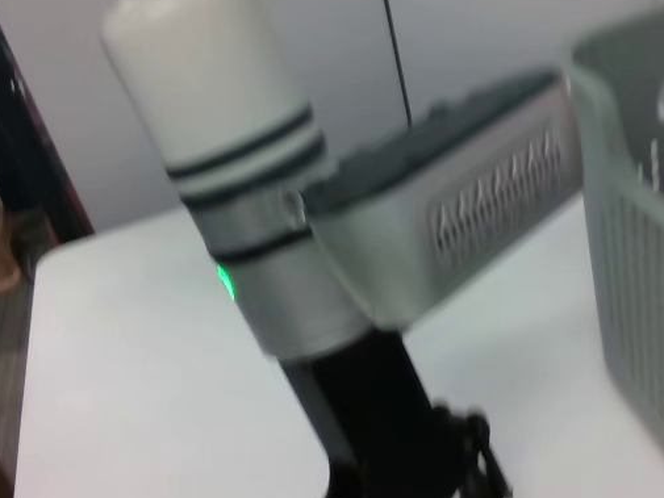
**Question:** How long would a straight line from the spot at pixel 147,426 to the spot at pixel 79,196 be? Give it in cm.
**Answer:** 47.3cm.

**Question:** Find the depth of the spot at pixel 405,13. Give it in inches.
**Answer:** 34.0in.

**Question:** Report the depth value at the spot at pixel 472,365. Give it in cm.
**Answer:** 49.7cm.

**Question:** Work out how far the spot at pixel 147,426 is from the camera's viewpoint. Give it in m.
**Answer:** 0.529m.

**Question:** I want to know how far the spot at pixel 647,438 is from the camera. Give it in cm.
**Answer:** 41.4cm.

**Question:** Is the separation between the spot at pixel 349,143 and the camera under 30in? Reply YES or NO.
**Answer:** NO.

